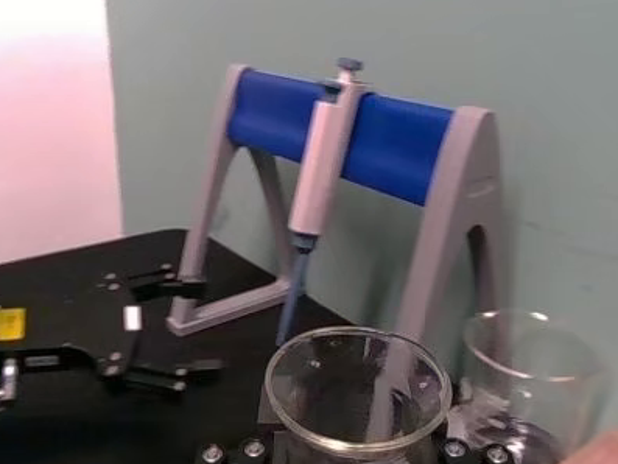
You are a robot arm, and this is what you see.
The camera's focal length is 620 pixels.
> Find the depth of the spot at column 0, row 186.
1041mm
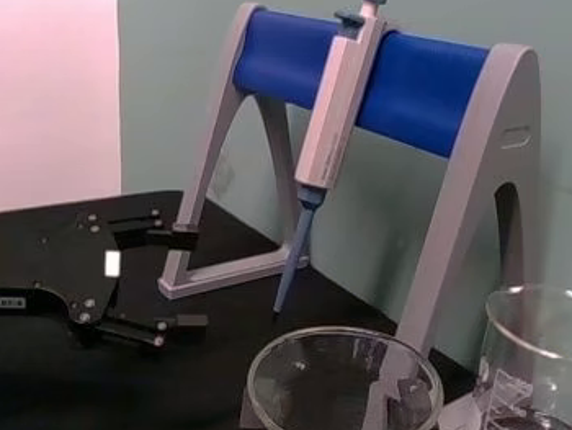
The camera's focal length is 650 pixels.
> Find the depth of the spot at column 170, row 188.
993mm
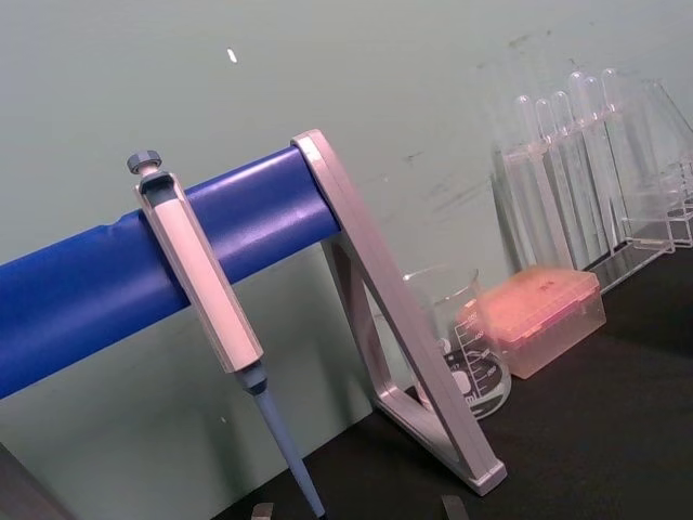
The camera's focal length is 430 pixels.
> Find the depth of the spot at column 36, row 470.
402mm
